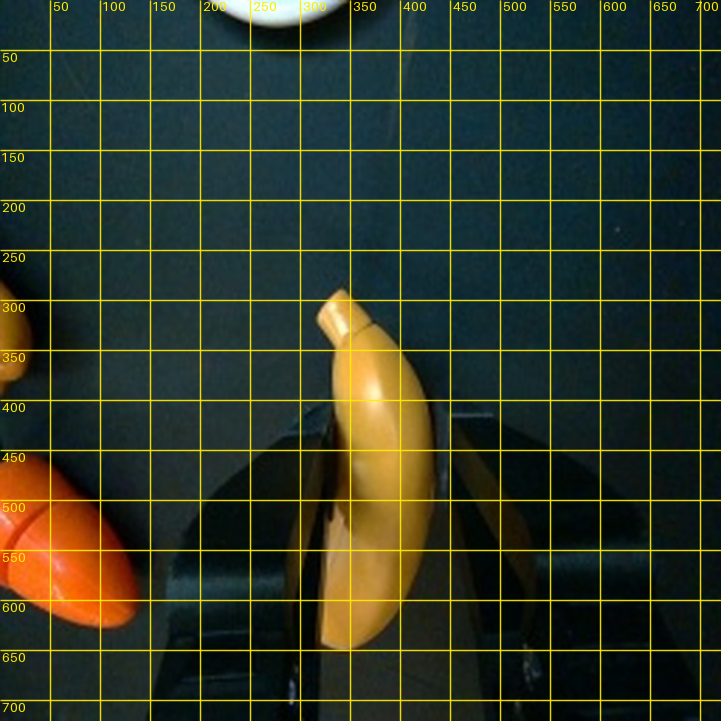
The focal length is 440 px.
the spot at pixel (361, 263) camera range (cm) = 14
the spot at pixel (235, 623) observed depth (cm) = 6
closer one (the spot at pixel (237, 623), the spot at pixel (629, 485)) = spot at pixel (237, 623)
